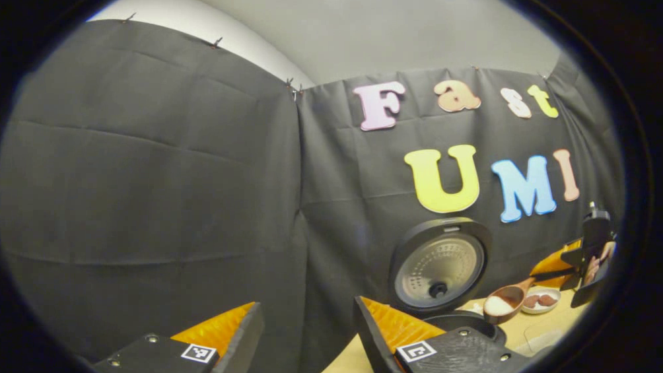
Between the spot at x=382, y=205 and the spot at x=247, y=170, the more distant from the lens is the spot at x=382, y=205.
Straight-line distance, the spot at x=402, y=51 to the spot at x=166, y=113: 2.96 meters.
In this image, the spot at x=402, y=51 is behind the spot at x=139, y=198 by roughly 1.83 meters.
